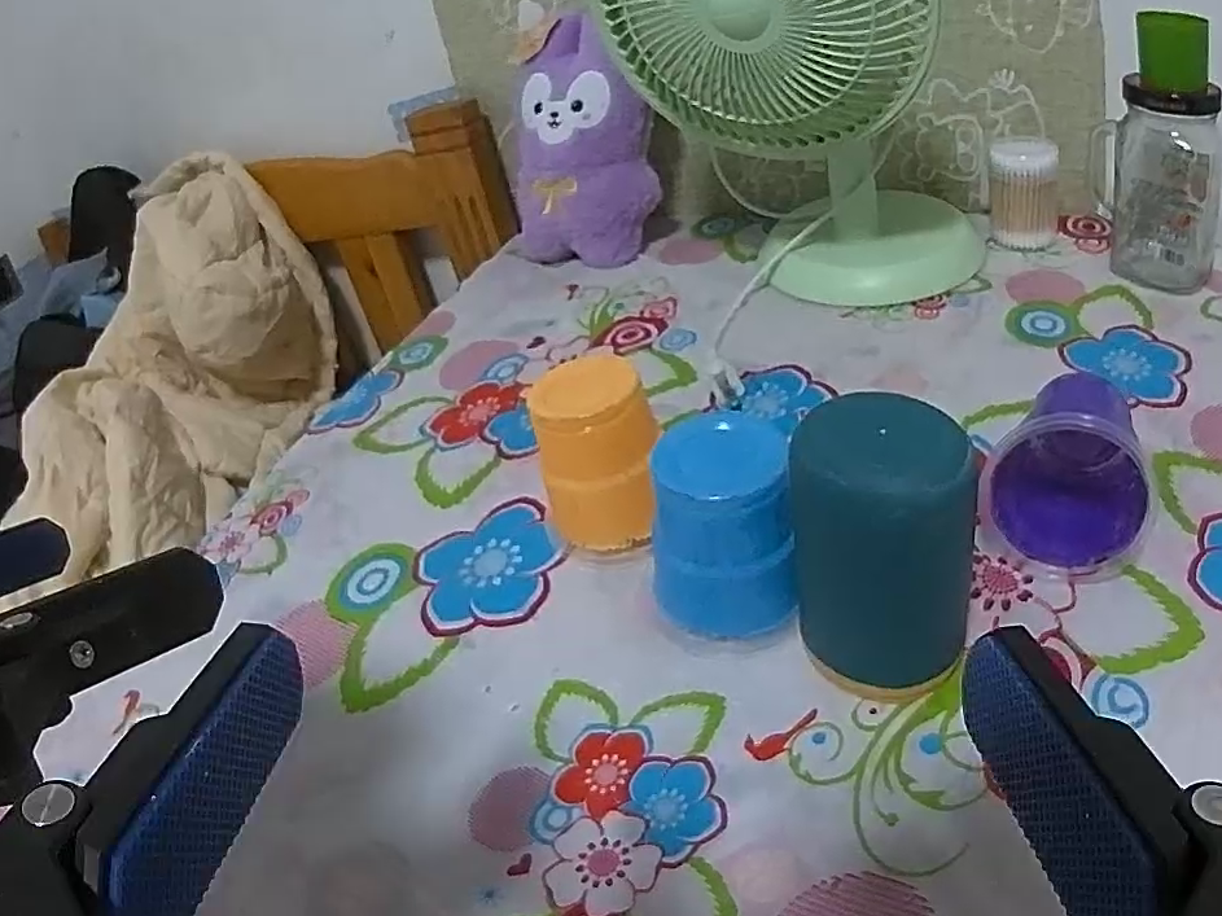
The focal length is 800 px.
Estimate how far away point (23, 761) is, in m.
0.085
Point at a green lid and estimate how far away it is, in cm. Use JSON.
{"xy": [1172, 40], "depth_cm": 38.3}
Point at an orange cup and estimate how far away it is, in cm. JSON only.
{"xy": [588, 410], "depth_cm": 35.0}
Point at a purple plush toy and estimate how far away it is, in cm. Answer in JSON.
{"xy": [588, 187], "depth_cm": 64.8}
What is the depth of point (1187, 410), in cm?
36.8
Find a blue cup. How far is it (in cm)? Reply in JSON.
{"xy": [718, 468], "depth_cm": 29.8}
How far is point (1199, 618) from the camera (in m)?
0.265
